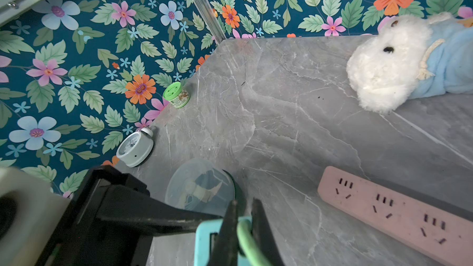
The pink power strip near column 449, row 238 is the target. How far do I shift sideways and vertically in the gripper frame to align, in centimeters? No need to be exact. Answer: It's 20 cm to the right and 10 cm down.
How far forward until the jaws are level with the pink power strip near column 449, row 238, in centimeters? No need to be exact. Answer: Approximately 4 cm.
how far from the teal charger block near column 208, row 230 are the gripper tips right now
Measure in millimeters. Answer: roughly 21 mm
